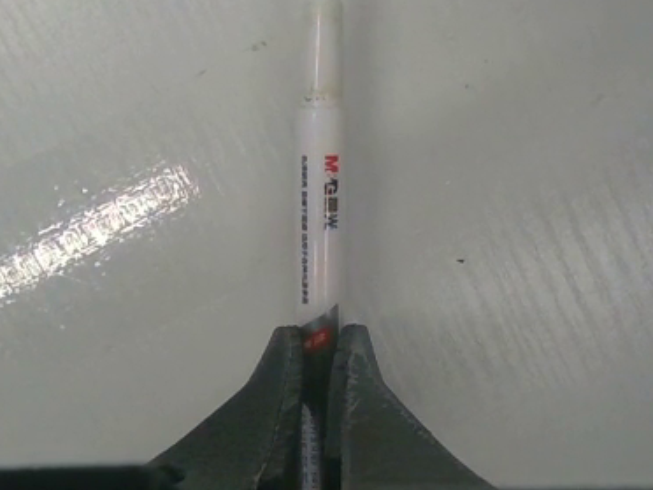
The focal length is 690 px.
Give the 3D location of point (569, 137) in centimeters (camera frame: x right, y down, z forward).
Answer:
(5.8, -2.5, 15.8)

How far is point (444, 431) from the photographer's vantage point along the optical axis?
17.0 cm

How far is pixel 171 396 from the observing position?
16.7 cm

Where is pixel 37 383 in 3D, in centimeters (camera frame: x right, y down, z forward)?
(-6.8, 3.3, 16.6)

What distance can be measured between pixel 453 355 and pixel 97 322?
0.280ft

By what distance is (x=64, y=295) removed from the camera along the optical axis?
162 mm

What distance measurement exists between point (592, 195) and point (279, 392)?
0.318 ft

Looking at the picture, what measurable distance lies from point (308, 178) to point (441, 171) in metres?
0.037

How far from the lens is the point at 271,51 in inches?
6.05

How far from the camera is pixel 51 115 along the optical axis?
15.5 cm

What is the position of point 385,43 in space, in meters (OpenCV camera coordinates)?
(0.013, -0.046, 0.154)

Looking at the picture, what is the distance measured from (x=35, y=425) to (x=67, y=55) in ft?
0.287

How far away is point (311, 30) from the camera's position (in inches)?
5.51

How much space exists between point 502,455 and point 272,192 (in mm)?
88

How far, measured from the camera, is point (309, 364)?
0.384 ft

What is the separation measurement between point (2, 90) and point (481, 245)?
115mm

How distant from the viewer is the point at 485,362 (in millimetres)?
167

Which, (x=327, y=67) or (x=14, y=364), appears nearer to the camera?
(x=327, y=67)

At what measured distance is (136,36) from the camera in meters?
0.153
